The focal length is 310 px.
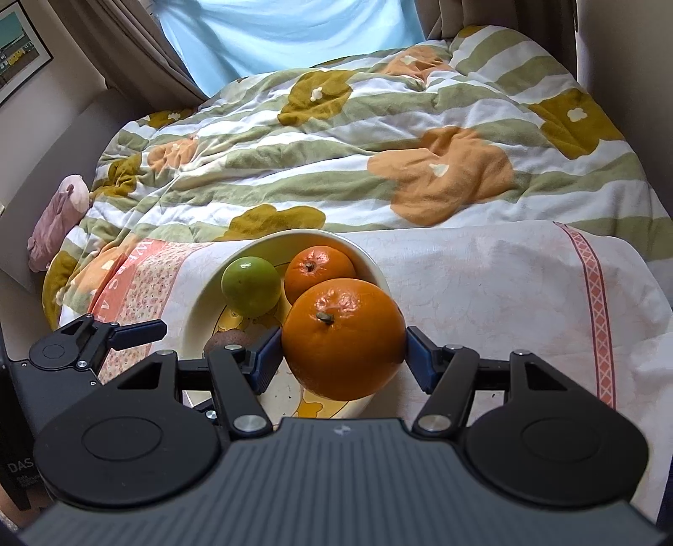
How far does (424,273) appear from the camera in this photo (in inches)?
10.41

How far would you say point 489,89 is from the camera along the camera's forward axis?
59.7cm

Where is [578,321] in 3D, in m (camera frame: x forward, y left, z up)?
(0.189, -0.186, -0.049)

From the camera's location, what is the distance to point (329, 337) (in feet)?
0.389

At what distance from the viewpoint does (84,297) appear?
2.307ft

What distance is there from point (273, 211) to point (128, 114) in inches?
51.77

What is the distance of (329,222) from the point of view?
1.887 ft

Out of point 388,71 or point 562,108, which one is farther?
point 388,71

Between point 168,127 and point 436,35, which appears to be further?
point 168,127

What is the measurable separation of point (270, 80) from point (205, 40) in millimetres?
648

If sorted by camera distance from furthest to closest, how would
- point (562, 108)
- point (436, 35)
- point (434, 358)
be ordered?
point (436, 35) → point (562, 108) → point (434, 358)

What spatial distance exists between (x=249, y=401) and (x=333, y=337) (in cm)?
5.5

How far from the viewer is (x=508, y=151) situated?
1.681 feet

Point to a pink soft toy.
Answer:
[59, 219]

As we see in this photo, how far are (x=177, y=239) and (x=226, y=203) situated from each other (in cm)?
17.3

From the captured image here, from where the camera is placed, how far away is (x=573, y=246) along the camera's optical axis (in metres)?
0.223

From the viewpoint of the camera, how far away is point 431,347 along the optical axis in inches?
4.19

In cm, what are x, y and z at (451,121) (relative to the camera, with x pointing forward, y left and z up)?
(61.4, -24.4, 30.2)
